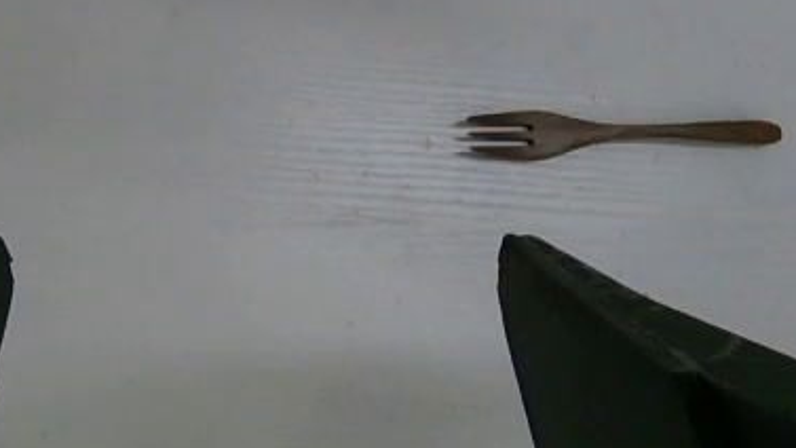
the fork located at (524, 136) along-axis offset from the jaw tips ... 0.177 m
the fork lateral offset from jaws ... right: 0.123 m
